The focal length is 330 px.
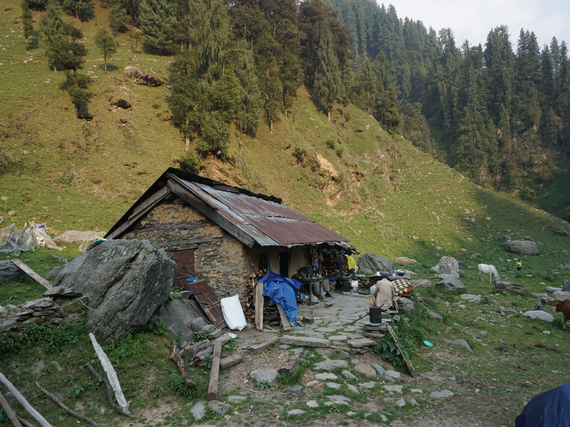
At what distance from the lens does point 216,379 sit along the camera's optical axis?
7.12m

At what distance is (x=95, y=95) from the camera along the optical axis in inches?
1199

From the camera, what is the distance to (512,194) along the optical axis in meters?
66.4

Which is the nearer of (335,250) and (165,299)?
(165,299)

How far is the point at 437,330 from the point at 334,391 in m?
6.94

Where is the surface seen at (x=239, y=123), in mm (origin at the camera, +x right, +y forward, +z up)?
(-5065, 36562, 10143)

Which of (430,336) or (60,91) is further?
(60,91)

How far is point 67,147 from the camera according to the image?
2666 centimetres

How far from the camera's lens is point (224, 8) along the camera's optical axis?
125 feet

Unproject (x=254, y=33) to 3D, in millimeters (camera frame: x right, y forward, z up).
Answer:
(-4345, 46531, 25834)

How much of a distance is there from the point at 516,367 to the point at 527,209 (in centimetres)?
4628

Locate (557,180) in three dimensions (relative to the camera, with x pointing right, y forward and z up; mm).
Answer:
(53563, 63938, 6408)

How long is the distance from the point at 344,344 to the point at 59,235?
720 inches

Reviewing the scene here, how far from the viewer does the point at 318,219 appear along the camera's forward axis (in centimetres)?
3528

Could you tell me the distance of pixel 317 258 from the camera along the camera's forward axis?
19.2m

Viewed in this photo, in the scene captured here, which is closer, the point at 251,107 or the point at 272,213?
the point at 272,213

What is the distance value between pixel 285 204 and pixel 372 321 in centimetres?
2626

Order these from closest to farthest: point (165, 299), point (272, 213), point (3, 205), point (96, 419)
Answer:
1. point (96, 419)
2. point (165, 299)
3. point (272, 213)
4. point (3, 205)

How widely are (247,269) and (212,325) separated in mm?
2166

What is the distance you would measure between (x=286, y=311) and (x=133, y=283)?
4989mm

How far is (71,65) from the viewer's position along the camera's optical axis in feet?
96.8

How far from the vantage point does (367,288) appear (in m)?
19.1

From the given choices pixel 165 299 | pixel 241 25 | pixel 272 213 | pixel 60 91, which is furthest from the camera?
pixel 241 25
